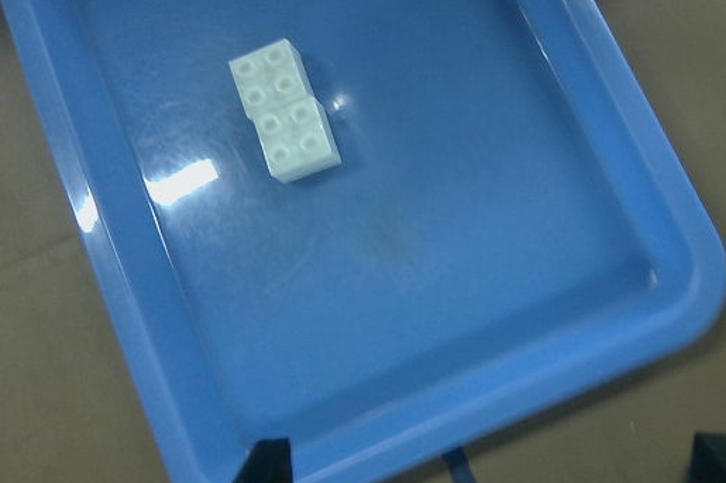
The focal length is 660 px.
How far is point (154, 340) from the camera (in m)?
0.31
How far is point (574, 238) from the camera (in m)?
0.32
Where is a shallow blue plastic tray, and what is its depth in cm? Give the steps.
Pixel: (508, 247)
Opposite edges: (88, 247), (602, 19)
Size in the image = √((602 − 88)² + (247 − 19)²) = 562 px
Actual size ≈ 26.5 cm
Depth = focal length × actual size / size in the image = 660 × 26.5 / 562 = 31.1 cm
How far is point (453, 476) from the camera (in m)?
0.31
